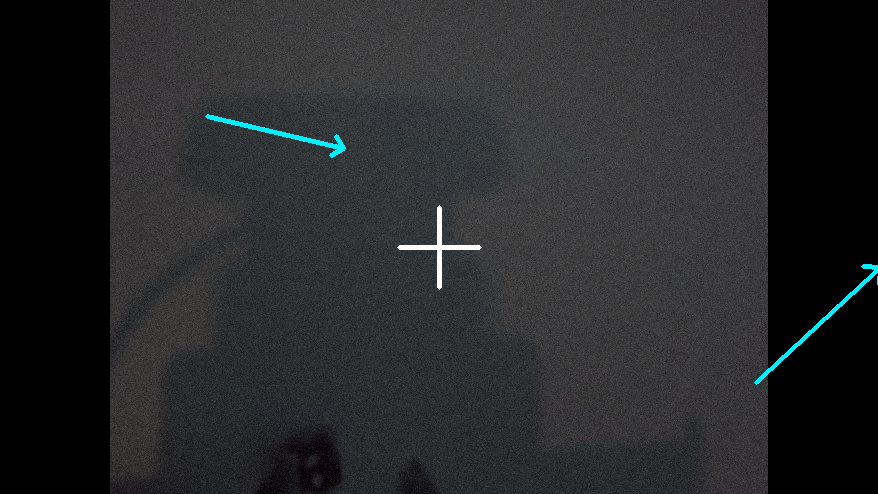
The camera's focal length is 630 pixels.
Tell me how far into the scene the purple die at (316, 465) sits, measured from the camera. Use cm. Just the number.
15.1
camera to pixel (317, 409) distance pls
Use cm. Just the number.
16.3
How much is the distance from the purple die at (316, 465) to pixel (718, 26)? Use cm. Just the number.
17.0
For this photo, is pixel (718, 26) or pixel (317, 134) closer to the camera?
pixel (317, 134)
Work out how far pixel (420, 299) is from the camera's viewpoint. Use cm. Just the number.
17.0
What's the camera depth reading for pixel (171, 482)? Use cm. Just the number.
15.5
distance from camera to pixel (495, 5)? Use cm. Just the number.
18.1
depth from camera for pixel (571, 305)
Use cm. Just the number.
17.8
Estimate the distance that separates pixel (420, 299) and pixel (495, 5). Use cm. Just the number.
8.7
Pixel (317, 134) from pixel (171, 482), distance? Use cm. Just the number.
9.4
